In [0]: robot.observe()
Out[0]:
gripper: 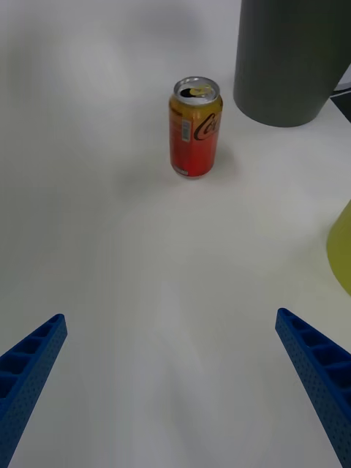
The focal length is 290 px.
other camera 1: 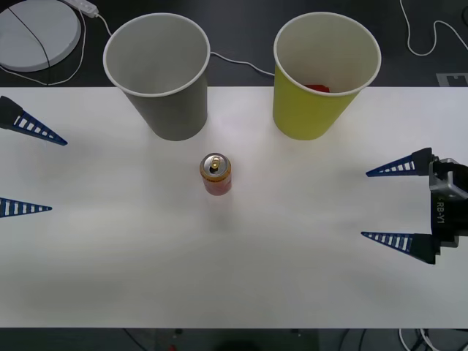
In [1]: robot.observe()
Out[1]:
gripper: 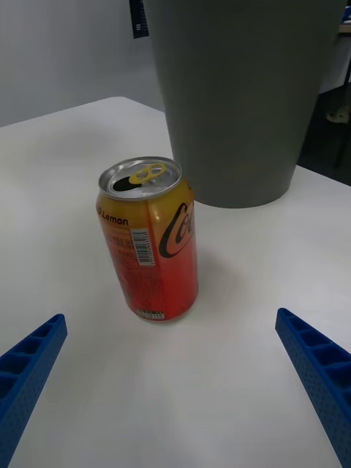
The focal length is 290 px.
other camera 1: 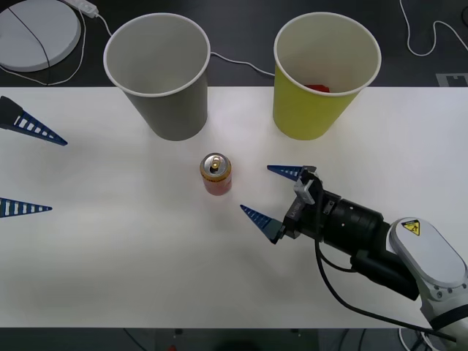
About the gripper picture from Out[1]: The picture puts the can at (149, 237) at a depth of 18 centimeters.
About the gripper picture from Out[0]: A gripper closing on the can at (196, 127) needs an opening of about 6 centimeters.
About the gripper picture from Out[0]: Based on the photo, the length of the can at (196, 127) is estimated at 13 centimeters.
